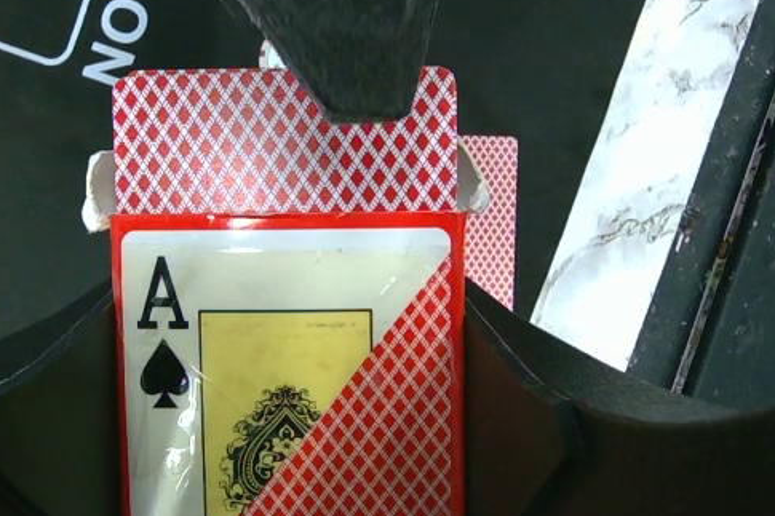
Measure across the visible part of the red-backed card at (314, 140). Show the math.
Physical size ≈ 6.2 cm
Opposite edges: (115, 142), (456, 139)
Size in pixels = √((456 - 115)² + (142 - 139)²) = 341 px
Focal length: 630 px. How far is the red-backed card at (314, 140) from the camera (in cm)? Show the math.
Distance = focal length × physical size / size in pixels = 630 × 6.2 / 341 = 11.5 cm
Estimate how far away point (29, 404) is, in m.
0.080
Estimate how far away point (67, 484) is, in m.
0.092
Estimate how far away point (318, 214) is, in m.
0.112
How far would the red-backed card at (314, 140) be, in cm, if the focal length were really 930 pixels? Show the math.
Distance = focal length × physical size / size in pixels = 930 × 6.2 / 341 = 16.9 cm
